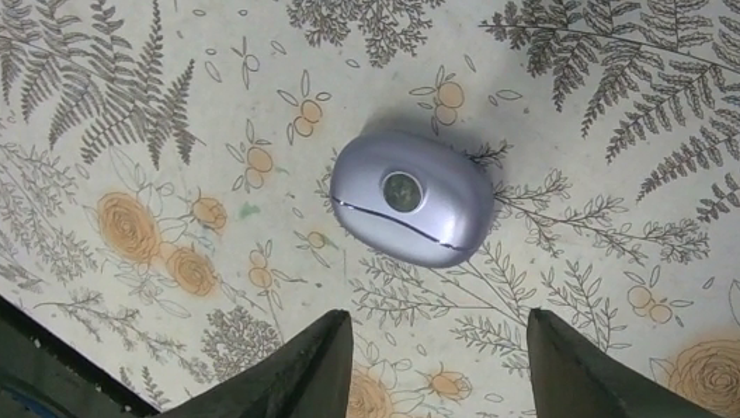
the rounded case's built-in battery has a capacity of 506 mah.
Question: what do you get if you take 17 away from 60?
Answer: 43

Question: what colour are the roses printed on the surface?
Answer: a soft orange

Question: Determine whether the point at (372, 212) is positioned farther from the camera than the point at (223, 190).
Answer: no

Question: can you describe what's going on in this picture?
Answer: a small, shiny rounded case with a dark round spot on it sits on a pale surface printed with ferns, leaves and roses. two dark gripper fingers reach in from the bottom edge, and there's a dark area past the surface's edge at the lower left.

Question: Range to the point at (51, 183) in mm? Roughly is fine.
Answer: ~342 mm

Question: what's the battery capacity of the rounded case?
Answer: 506 mah

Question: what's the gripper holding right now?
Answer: nothing, it's empty

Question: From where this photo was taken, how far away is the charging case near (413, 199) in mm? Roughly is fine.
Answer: ~218 mm

